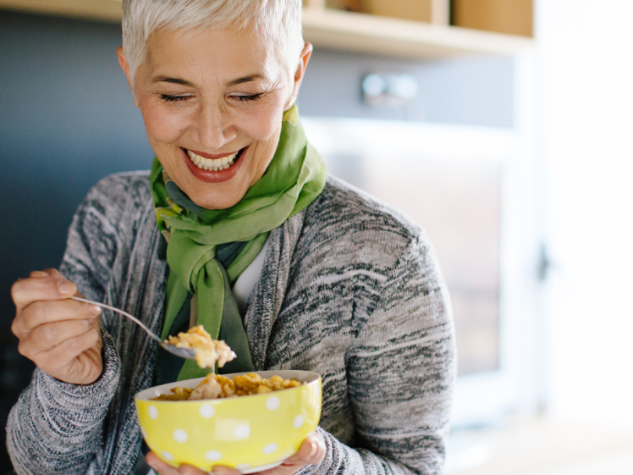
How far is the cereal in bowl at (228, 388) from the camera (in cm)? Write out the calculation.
Opposite edges: (157, 396), (301, 384)
Actual size ≈ 14.7 cm
Size in the image = √((301 − 157)² + (396 − 384)²) = 144 px
Focal length ≈ 750 px
Distance from the camera = focal length × actual size / size in the image = 750 × 14.7 / 144 = 76.6 cm
